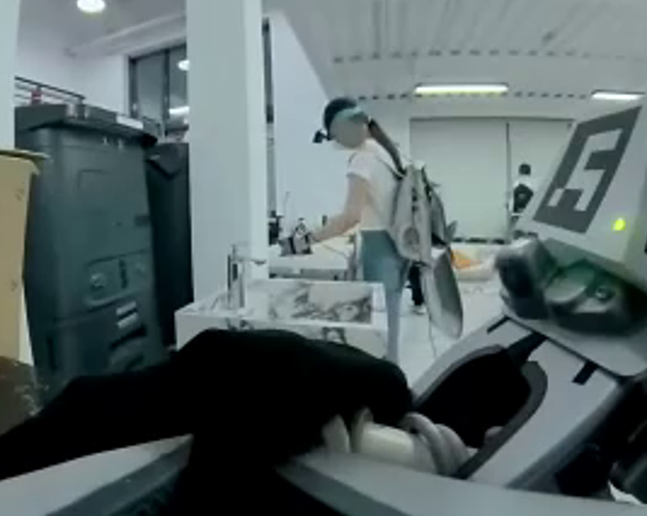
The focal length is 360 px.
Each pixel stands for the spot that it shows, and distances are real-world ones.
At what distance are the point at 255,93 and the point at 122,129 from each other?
0.54 meters

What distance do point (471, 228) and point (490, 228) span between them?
0.28 metres

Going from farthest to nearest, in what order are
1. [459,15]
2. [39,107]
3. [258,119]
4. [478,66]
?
1. [478,66]
2. [459,15]
3. [258,119]
4. [39,107]

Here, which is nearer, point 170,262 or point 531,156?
point 170,262

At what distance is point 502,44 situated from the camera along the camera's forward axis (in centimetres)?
383.4

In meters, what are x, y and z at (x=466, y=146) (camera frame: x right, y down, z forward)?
(2.082, -1.560, 5.214)

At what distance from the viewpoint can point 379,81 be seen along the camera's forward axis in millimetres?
4515

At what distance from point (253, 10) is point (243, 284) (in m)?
1.08

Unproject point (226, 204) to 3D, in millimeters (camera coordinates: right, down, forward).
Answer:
(-341, -194, 1269)

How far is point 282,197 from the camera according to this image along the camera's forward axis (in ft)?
16.87

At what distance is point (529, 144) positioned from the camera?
16.680 feet

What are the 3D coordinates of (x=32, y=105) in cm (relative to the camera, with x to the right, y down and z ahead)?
(-70.8, -40.0, 68.4)

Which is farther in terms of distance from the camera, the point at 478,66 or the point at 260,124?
the point at 478,66

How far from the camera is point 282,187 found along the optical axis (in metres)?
5.12

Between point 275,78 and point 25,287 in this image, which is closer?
point 25,287

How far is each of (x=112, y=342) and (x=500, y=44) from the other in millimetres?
4769

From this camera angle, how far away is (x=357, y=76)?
176.40 inches

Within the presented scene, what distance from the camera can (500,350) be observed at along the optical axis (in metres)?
0.17

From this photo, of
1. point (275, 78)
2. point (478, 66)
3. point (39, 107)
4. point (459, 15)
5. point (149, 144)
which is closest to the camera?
point (39, 107)

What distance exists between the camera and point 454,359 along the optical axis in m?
0.20

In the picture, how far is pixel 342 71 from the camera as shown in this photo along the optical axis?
174.84 inches

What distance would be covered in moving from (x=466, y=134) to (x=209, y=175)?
485.6 cm
